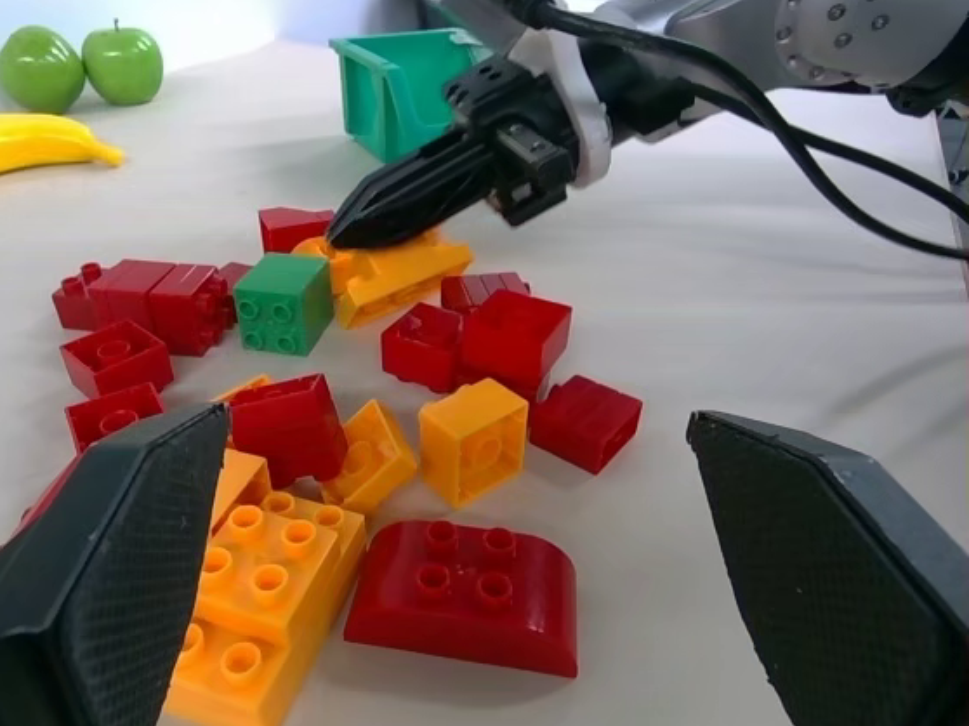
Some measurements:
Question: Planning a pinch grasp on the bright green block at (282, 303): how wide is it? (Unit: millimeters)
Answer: 45 millimetres.

